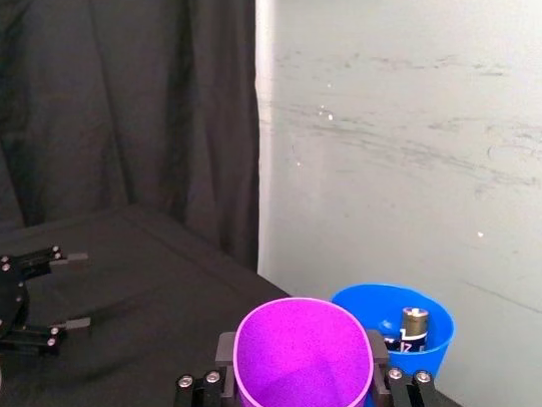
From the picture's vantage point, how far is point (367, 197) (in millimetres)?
760

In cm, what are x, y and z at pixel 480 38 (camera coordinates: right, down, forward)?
(28.8, -22.7, 54.7)

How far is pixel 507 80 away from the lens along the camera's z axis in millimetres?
534

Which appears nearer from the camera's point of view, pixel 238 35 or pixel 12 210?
pixel 12 210

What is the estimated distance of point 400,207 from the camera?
0.709 m

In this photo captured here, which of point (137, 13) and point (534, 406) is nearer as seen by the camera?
point (534, 406)

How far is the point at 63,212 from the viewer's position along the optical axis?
0.779 meters

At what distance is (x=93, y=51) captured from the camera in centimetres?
71.1

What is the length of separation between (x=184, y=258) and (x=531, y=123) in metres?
0.531

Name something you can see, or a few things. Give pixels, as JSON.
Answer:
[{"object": "blue cup", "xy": [442, 326]}]

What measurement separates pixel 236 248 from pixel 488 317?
1.860 ft

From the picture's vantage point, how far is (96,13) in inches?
27.28

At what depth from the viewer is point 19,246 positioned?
662 mm

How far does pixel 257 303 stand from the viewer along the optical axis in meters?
0.515

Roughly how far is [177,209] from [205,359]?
0.532 m

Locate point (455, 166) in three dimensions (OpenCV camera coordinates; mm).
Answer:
(287, -57, 615)

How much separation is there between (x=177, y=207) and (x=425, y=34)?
603 millimetres

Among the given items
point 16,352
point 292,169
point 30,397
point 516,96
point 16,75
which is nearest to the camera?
point 16,352
